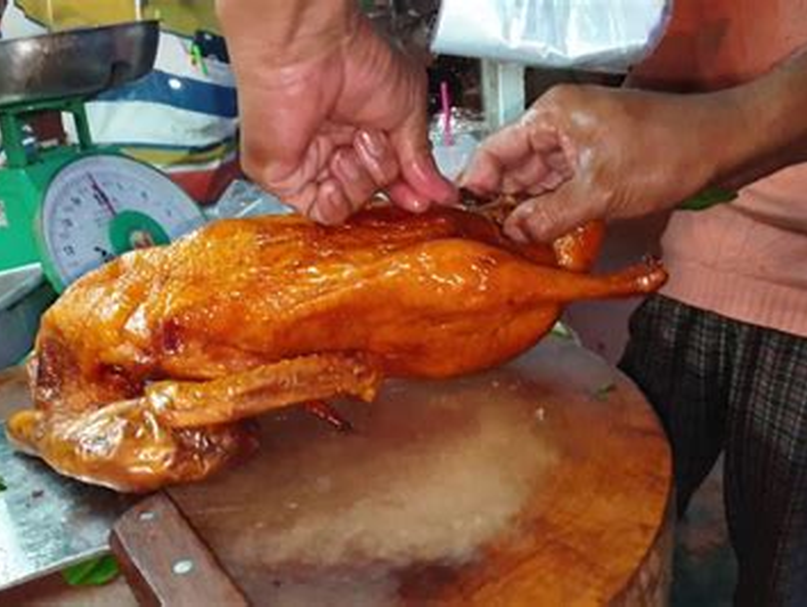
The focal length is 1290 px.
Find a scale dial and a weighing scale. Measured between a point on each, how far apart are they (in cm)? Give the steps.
Scale dial: pixel (108, 213), depth ≈ 108.7 cm
Weighing scale: pixel (51, 179), depth ≈ 107.2 cm
Difference across the image ≈ 5.3 cm
Depth difference = 108.7 − 107.2 = 1.5 cm
Distance = √(difference across the image² + depth difference²) = √(5.3² + 1.5²) = 5.5 cm
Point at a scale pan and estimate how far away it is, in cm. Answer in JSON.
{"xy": [26, 69], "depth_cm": 110.6}
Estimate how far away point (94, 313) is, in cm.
84.9
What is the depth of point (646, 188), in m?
0.758
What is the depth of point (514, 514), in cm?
73.5
